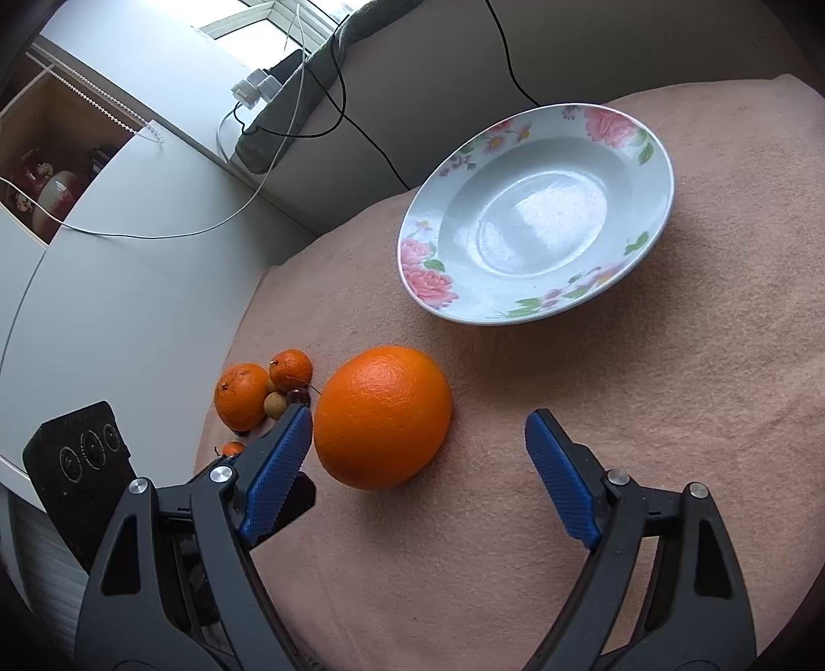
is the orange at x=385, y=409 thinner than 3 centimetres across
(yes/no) No.
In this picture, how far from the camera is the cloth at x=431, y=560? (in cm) Roughly 12.6 centimetres.
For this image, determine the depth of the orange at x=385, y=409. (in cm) Roughly 12.9 centimetres.
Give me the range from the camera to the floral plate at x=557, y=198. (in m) Roughly 0.177 metres.
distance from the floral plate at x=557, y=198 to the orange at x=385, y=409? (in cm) Roughly 16.2 centimetres.
